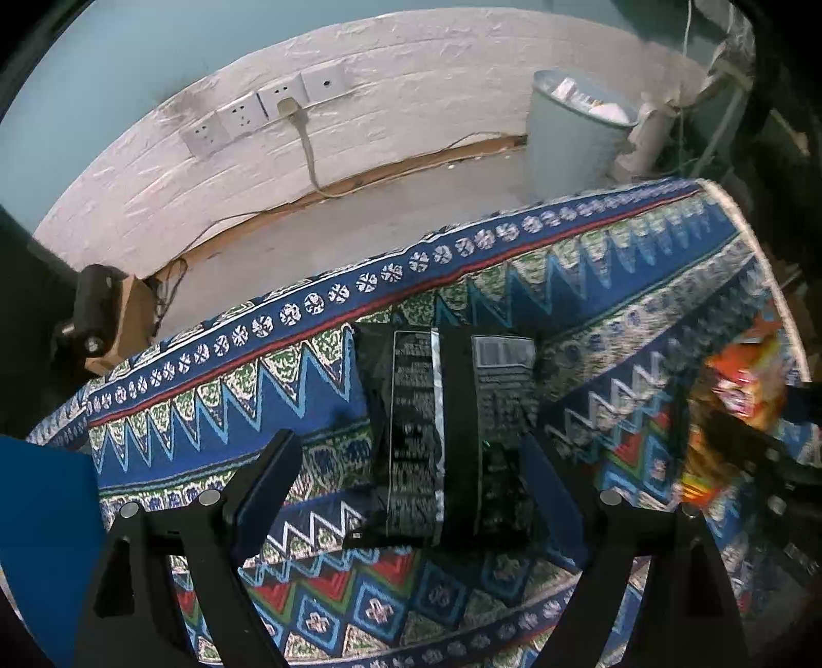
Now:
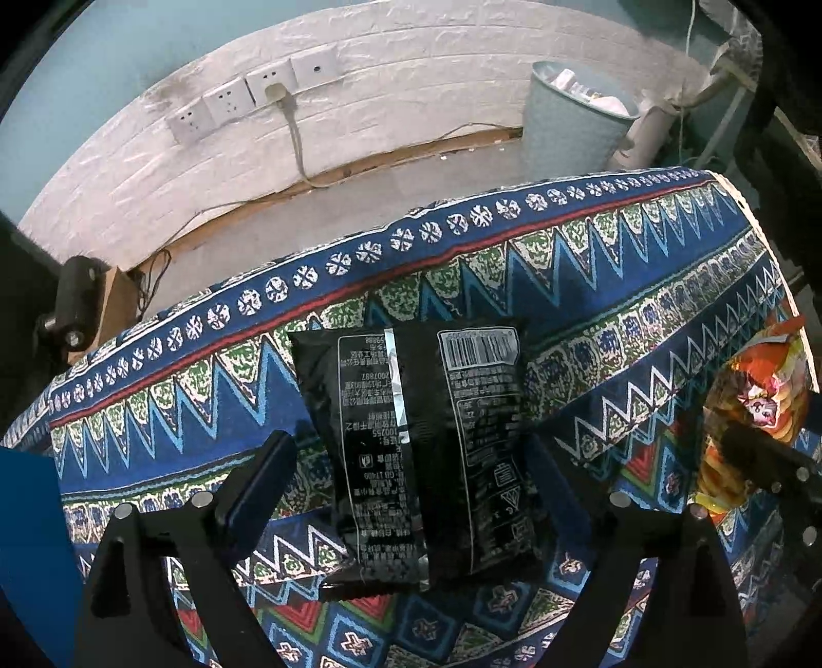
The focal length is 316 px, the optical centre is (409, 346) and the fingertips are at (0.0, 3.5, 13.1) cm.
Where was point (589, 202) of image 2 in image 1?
[579, 221]
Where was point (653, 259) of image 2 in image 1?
[639, 269]
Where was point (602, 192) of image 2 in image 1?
[591, 212]
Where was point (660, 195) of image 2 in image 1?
[647, 210]
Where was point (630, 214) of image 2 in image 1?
[617, 230]
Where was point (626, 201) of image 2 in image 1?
[613, 218]
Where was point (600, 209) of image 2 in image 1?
[588, 228]
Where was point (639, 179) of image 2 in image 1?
[628, 196]
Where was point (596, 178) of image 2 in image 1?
[587, 198]
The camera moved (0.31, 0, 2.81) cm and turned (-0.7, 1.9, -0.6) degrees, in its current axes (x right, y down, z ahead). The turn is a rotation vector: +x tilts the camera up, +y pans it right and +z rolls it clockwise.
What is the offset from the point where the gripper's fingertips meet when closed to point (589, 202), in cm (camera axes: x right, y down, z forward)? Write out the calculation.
In image 1: (579, 221)
Lens distortion: too large to triangulate
Depth by eye ~ 13.6 cm
Right of the camera ~ 9.7 cm
Down from the camera ~ -7.7 cm
Offset = (right, down, depth) - fingertips = (9.7, -7.7, 13.6) - (0.0, 3.5, 13.1) = (9.7, -11.2, 0.5) cm
Would closing now pinch that exact spot? no
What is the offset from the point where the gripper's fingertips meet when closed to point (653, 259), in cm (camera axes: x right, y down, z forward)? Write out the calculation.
In image 1: (639, 269)
Lens distortion: too large to triangulate
Depth by eye ~ 13.7 cm
Right of the camera ~ 14.1 cm
Down from the camera ~ -5.0 cm
Offset = (right, down, depth) - fingertips = (14.1, -5.0, 13.7) - (0.0, 3.5, 13.1) = (14.1, -8.5, 0.6) cm
Would closing now pinch that exact spot? no
